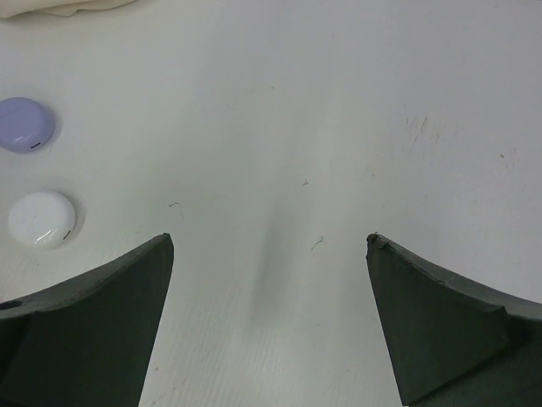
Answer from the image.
Input: Distance from camera: which is greater, pixel (175, 354) or pixel (173, 91)?
Output: Pixel (173, 91)
Input: Tell me if the purple case located at (24, 124) is nearer to the camera than 26 inches. Reply YES or NO.
Output: YES
Input: From this vantage point, how far off is pixel (368, 210)? [inches]
Output: 13.1 inches
Input: How far is pixel (402, 14) from me, looking through this camera? [inches]
Output: 15.9 inches
Input: I wonder if pixel (156, 185) is further away from the camera than pixel (386, 78). Reply YES or NO.
Output: NO
Input: Estimate the distance between the camera and pixel (381, 384). [inches]
Output: 11.5 inches
